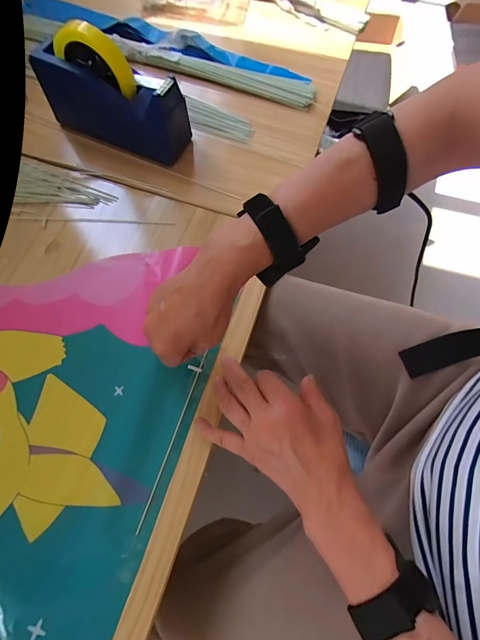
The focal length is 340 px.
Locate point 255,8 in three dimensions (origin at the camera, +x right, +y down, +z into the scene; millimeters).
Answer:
(29, -597, 649)

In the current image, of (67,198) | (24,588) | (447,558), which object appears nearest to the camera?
(447,558)

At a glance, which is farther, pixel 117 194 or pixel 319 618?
pixel 117 194

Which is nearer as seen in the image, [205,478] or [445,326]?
[445,326]

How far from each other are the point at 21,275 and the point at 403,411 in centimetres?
48.5

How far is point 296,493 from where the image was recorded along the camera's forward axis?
290mm

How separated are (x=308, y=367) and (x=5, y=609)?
0.381 m

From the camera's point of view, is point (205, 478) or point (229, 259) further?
point (205, 478)

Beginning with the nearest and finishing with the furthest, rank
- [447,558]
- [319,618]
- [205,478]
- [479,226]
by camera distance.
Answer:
1. [447,558]
2. [319,618]
3. [205,478]
4. [479,226]

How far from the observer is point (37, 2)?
25.08 inches

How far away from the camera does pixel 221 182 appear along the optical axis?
49.1 centimetres

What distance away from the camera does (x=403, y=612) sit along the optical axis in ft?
0.743

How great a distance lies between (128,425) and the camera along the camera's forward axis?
0.371m

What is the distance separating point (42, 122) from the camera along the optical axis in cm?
52.5

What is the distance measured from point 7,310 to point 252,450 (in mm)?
340

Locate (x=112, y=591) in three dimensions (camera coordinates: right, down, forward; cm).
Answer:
(-12.0, 25.7, 32.0)

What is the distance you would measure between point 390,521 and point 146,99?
0.559 meters

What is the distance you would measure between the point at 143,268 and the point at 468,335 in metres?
0.384

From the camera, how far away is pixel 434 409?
35.7 cm

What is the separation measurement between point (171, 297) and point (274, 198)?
0.121m

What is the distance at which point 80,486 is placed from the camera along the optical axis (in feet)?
1.136

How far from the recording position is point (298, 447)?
0.960 feet

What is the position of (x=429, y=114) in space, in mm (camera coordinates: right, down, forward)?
(129, -139, 230)
